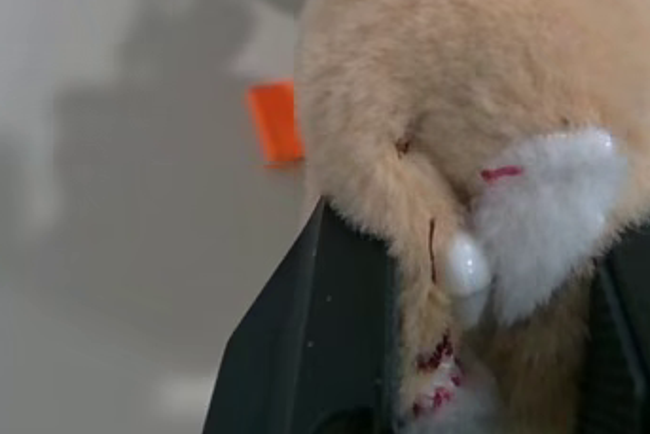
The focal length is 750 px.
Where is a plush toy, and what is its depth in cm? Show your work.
Position in the image: (480, 116)
Opposite edges: (308, 183), (625, 226)
Span in the image = √((625 − 308)² + (226 − 183)²) = 320 px
Actual span ≈ 3.2 cm
Depth = focal length × actual span / span in the image = 750 × 3.2 / 320 = 7.5 cm
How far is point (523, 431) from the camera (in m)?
0.076
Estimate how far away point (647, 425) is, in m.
0.062
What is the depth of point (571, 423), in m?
0.076
